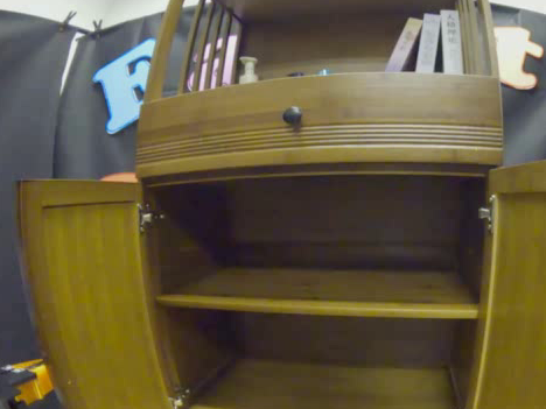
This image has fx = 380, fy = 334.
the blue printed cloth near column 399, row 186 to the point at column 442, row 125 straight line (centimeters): no blue printed cloth in this image
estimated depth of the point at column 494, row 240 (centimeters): 41.5
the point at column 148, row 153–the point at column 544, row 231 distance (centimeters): 56.7
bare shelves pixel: column 320, row 291
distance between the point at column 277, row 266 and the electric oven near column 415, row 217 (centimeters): electric oven not visible
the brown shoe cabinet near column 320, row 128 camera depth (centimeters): 50.8
